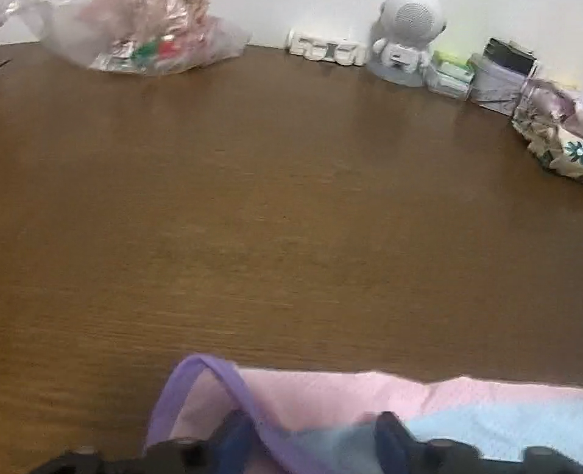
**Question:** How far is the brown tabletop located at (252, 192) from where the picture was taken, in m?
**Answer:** 0.300

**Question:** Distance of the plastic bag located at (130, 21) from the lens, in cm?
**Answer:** 42.7

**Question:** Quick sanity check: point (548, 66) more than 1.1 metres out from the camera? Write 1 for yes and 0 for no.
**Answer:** 0

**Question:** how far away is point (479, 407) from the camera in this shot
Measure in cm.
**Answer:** 18.3

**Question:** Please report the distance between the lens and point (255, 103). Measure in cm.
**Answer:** 42.2

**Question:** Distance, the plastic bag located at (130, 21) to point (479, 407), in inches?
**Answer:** 18.6

